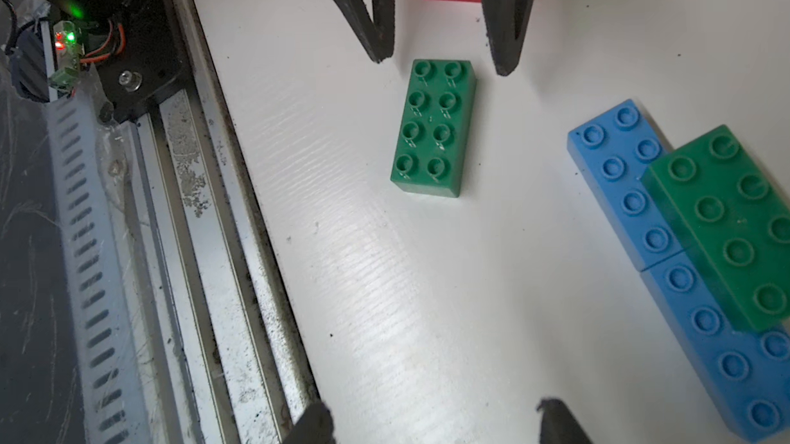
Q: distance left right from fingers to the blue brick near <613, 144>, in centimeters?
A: 8.4 centimeters to the right
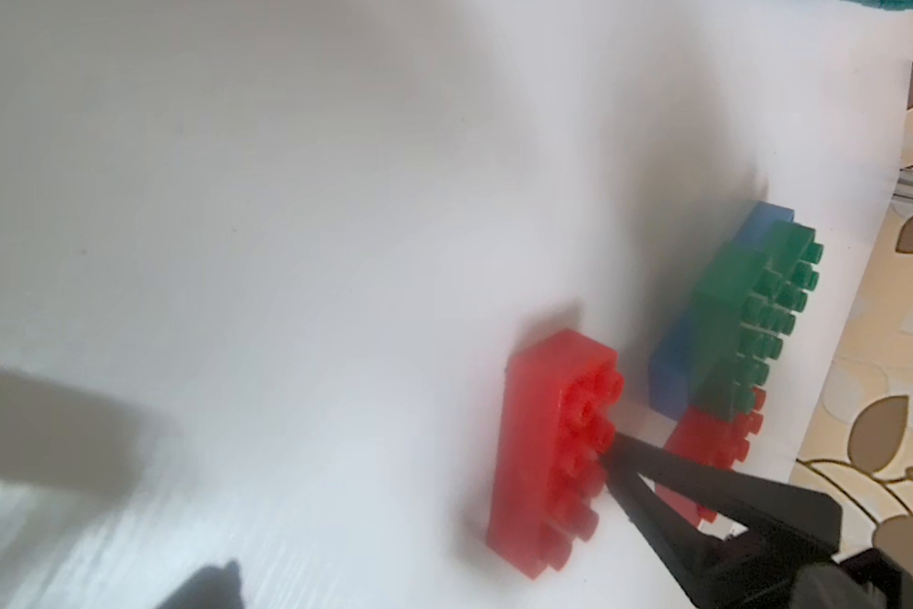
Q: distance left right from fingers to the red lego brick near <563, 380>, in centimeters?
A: 1.2 centimeters to the right
